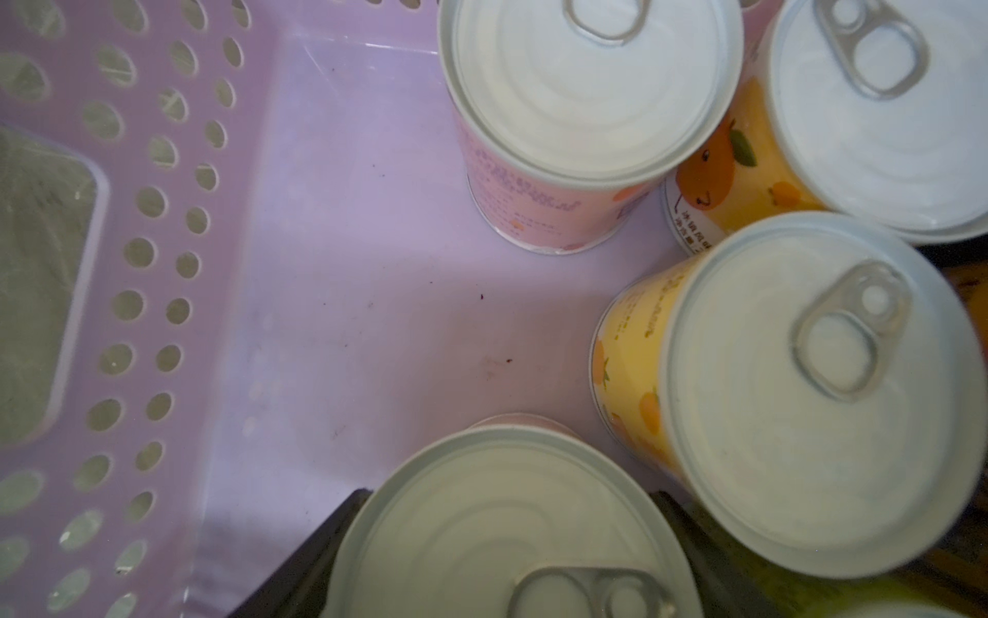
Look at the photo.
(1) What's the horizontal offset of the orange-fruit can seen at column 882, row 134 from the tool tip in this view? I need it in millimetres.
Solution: right 93 mm
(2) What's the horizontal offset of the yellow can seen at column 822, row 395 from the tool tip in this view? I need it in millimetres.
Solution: right 73 mm
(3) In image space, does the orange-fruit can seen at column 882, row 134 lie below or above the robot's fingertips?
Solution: above
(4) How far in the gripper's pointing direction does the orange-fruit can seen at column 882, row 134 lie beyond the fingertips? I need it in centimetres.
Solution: 3.3 cm
